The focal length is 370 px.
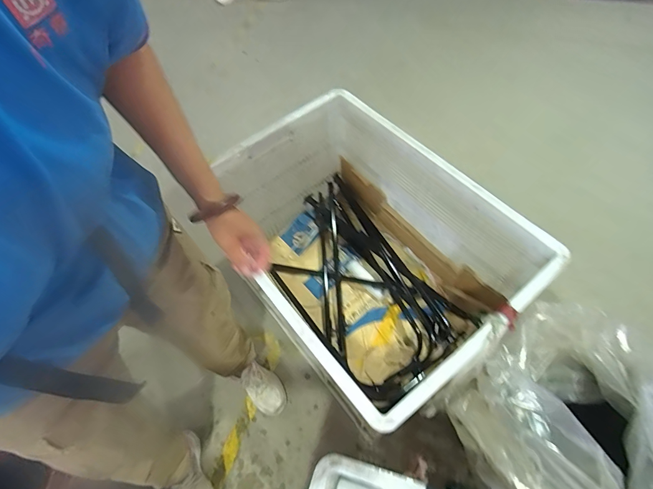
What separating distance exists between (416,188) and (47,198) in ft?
3.299

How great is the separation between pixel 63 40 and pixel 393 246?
3.938ft

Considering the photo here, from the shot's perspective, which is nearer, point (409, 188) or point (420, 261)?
point (409, 188)

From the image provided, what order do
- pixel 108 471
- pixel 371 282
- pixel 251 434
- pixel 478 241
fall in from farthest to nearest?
pixel 371 282
pixel 251 434
pixel 478 241
pixel 108 471

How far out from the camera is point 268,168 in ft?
4.015

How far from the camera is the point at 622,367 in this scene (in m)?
0.809

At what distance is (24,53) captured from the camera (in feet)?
0.698

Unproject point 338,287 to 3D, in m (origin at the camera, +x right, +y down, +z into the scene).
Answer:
(0.043, 0.152, 1.332)

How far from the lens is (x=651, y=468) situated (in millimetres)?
628

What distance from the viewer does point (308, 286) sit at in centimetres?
135.2

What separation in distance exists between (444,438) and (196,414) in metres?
0.786

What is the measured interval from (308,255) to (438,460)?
781 millimetres

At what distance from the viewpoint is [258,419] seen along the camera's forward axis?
1.169 m

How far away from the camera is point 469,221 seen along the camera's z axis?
39.75 inches

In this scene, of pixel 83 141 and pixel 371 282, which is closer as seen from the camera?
pixel 83 141

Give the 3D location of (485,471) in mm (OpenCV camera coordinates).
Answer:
(344, 492, 807)

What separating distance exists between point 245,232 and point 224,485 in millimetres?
944

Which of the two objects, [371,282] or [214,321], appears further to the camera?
[371,282]

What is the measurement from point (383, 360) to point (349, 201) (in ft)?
1.963

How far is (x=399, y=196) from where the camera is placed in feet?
4.059

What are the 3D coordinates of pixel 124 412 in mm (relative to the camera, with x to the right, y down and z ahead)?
(-364, 304, 674)

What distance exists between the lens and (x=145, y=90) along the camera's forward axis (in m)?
0.436

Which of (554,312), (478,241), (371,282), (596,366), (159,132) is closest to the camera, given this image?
(159,132)
